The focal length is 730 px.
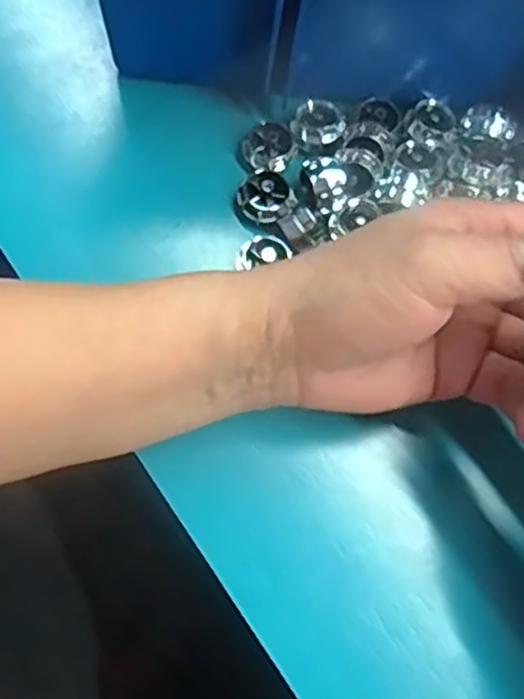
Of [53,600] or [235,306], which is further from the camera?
[53,600]

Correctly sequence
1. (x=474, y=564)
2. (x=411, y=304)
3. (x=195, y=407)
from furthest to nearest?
(x=474, y=564) > (x=195, y=407) > (x=411, y=304)

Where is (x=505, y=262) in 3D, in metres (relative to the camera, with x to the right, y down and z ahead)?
(0.076, -0.028, 0.233)

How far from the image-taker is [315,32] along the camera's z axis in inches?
12.31

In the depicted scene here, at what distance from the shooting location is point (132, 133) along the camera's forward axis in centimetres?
38.3

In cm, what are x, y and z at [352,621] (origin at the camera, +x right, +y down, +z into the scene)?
(3.5, 10.6, 28.7)

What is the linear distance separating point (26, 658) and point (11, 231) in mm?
247

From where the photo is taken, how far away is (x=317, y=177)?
0.321 meters

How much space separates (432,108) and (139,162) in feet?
0.521

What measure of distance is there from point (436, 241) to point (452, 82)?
15.0 centimetres

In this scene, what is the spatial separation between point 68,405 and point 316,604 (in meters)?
0.125

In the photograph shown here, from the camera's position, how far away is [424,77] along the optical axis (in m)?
0.343

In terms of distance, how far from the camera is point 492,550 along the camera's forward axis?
30.0 centimetres

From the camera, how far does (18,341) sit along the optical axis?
0.249 metres

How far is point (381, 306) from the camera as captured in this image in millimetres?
238

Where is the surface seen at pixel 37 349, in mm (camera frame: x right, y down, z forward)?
(-78, 0, 249)

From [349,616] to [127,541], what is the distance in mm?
201

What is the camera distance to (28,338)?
250 mm

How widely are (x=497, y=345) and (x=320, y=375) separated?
0.234 ft

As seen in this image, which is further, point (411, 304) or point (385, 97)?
point (385, 97)

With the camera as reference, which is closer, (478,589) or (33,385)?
(33,385)

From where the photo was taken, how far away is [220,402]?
0.269 m

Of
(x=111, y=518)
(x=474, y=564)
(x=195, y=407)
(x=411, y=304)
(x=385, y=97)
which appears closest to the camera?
(x=411, y=304)
